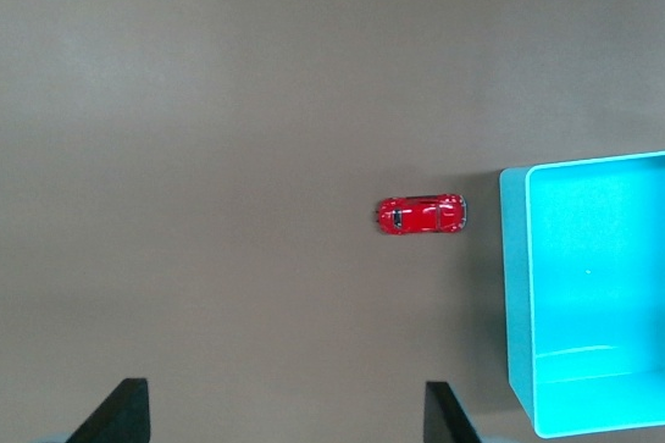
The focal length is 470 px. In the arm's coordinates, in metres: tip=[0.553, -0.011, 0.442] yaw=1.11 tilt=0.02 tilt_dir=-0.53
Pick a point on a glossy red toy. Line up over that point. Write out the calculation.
Glossy red toy: pixel (402, 216)
Going straight down, the gripper lands at: (311, 219)
Gap right in the image ~ 0.113 m
Gap up in the image ~ 0.006 m
Image right, in the arm's axes = (cos(yaw), sin(yaw)) = (cos(1.11), sin(1.11)) = (0.445, 0.896)
Image up, in the arm's axes = (-sin(yaw), cos(yaw)) = (-0.896, 0.445)
Move = gap right * image right + gap up * image up = 0.113 * (0.445, 0.896) + 0.006 * (-0.896, 0.445) = (0.045, 0.104) m
Target = tip + move = (0.553, -0.011) + (0.045, 0.104) = (0.598, 0.093) m
Distance to move = sqrt(0.045**2 + 0.104**2) = 0.113 m
Lined up already (within 0.02 m)? 0.113 >= 0.02, so no
